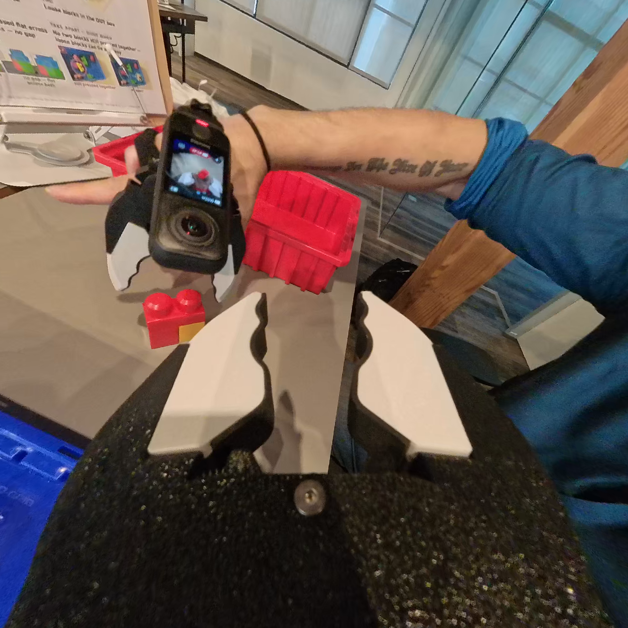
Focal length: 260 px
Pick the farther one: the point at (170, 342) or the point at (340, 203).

The point at (340, 203) sits farther back.

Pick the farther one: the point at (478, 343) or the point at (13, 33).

The point at (478, 343) sits farther back.

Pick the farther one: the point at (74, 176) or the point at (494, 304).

The point at (494, 304) sits farther back.

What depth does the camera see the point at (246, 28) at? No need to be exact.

Depth: 402 centimetres.

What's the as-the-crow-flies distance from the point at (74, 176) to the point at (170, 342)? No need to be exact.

Somewhere around 40 centimetres.

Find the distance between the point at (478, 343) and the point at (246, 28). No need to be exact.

The distance is about 550 centimetres.

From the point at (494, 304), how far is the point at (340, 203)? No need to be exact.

Best guess: 248 centimetres.

